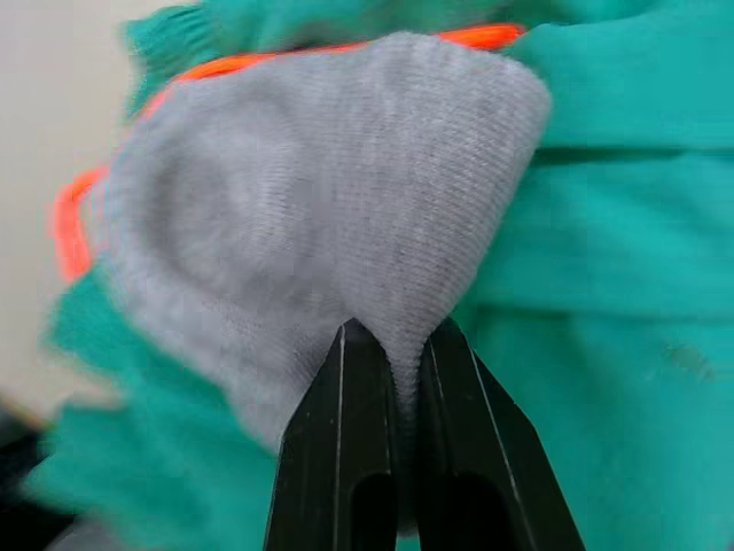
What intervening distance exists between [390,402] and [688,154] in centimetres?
8.2

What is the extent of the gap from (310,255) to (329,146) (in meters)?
0.021

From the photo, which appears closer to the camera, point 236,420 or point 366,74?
point 366,74

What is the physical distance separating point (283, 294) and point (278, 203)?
1.9 cm

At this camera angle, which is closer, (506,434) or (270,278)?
(506,434)

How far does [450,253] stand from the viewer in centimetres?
7.0

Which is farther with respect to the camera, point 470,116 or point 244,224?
point 244,224

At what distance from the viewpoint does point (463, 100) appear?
0.224 feet

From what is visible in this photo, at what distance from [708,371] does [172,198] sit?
4.98 inches

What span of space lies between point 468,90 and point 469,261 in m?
0.026

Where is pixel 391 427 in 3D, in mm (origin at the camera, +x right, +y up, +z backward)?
(3, -22, -63)

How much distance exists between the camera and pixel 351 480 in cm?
5.7

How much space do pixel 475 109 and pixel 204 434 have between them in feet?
0.314

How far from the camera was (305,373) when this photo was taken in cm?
9.2

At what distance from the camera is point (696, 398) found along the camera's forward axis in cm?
9.3

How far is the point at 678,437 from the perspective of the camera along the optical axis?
93mm

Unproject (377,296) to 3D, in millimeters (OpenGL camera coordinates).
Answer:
(1, -4, -71)

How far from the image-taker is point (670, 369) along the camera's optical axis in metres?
0.095

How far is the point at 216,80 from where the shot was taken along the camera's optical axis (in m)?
0.115

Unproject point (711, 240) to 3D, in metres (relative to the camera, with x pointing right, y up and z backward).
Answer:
(0.071, 0.006, -0.092)

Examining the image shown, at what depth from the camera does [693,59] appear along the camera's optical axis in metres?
0.090
